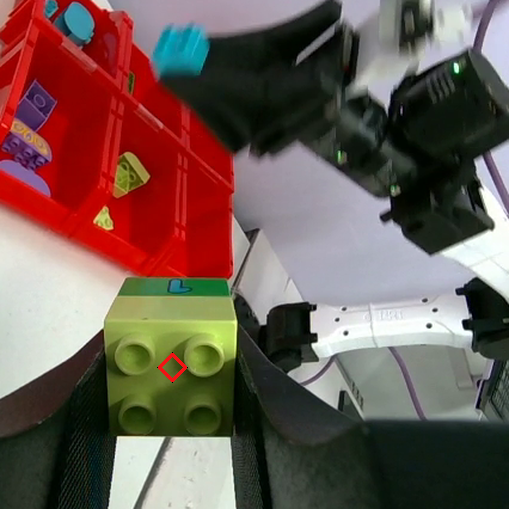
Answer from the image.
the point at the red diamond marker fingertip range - 4.2 cm.
